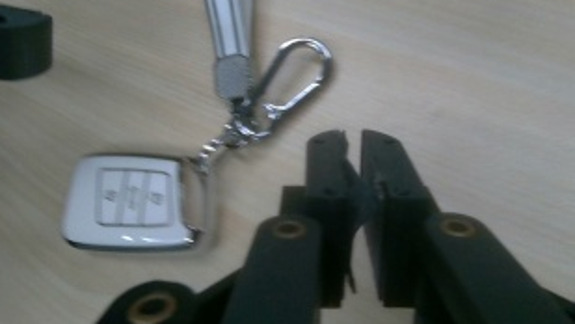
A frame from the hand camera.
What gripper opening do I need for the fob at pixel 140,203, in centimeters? 3.5
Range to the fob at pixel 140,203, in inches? 6.0
